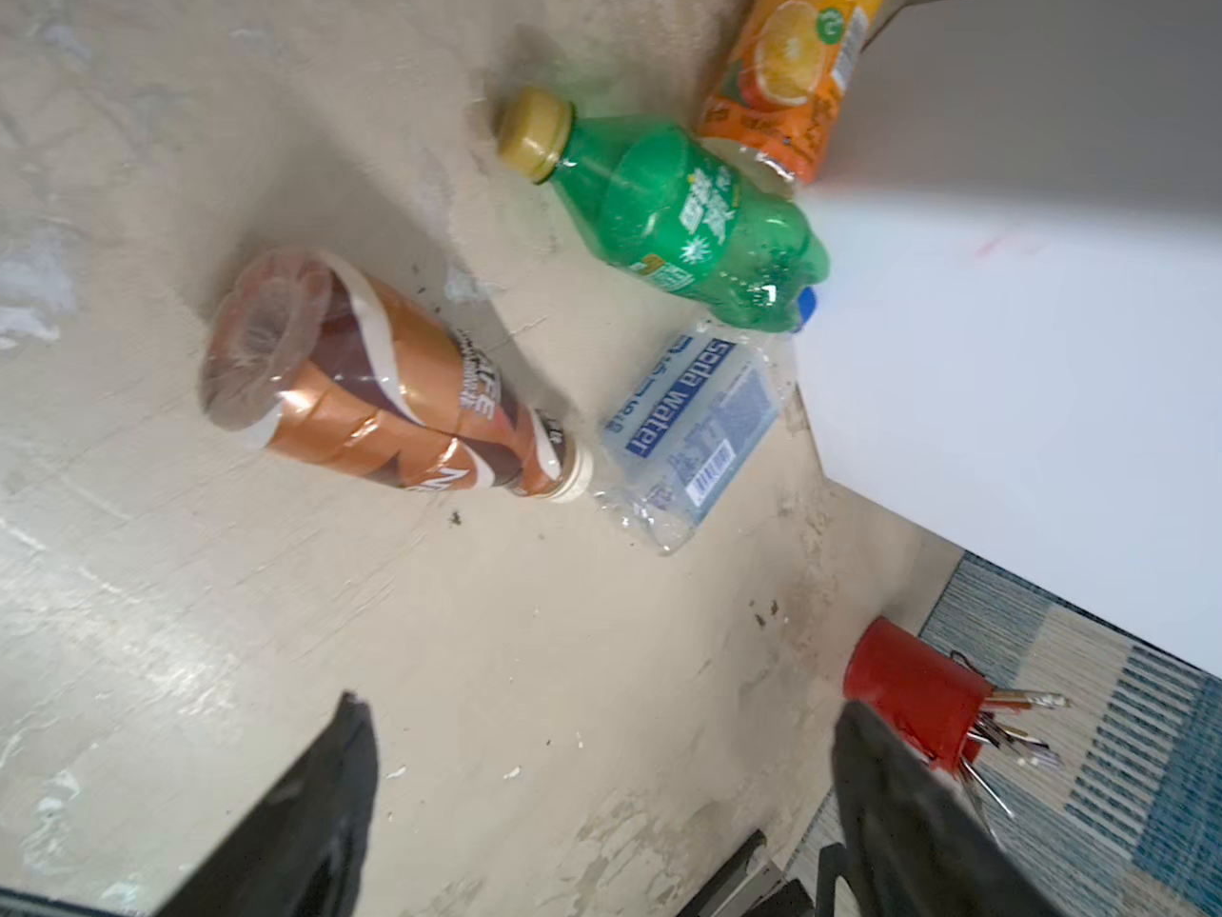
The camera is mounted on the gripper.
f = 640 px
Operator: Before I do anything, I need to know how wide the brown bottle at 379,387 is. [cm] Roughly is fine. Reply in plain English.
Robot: For the brown bottle at 379,387, the width is 5 centimetres.
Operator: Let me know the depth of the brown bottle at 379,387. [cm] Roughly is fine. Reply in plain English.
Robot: Looking through the camera, the brown bottle at 379,387 is about 19 centimetres away.
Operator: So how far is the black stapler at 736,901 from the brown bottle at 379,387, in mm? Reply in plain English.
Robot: In the real scene, the black stapler at 736,901 and the brown bottle at 379,387 are separated by 629 millimetres, point to point.
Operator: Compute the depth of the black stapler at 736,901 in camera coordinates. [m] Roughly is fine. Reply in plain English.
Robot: The range from the camera to the black stapler at 736,901 is 0.58 metres.
